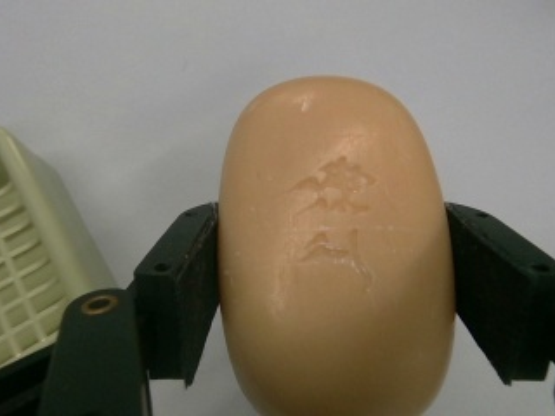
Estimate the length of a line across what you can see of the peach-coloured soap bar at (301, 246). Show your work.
Real size: about 5.1 cm
Endpoints: (219, 246), (448, 246)
Size in the image = 448 - 219 = 229 px
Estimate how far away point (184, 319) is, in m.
0.069
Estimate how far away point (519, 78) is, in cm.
21.8
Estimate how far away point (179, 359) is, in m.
0.069
